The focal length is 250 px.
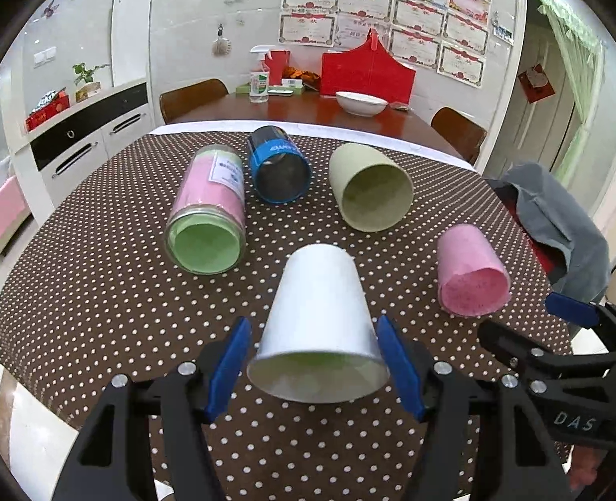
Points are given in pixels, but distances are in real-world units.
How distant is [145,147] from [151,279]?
1.297 feet

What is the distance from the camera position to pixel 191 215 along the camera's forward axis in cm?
16.2

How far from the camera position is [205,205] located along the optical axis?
0.556 ft

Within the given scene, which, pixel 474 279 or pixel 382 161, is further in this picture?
pixel 382 161

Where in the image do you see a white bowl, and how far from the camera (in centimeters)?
[360, 103], 61.9 centimeters

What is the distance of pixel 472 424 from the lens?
4.62 inches

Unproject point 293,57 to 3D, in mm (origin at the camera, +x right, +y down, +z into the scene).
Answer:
(-76, -973, 962)

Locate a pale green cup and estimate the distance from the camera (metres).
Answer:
(371, 188), 0.267 metres

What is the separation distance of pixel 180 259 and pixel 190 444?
166mm

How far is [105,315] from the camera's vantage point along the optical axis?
15.7 centimetres

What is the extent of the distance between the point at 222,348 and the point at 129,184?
0.360 m

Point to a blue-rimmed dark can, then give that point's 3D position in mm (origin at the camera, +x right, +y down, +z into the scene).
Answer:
(279, 169), at (-32, -91, 266)

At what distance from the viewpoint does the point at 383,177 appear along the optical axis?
0.253 meters

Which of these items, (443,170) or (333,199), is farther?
(443,170)

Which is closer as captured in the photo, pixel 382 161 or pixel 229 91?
pixel 382 161

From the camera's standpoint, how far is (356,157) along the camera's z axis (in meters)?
0.237

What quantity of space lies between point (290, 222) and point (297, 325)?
0.171 metres

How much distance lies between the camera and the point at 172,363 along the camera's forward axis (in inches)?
5.62

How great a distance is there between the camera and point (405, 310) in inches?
7.56

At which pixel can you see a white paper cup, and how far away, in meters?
(319, 309), 0.109 meters

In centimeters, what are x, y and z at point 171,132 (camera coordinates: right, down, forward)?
(-32.6, -28.3, 47.5)
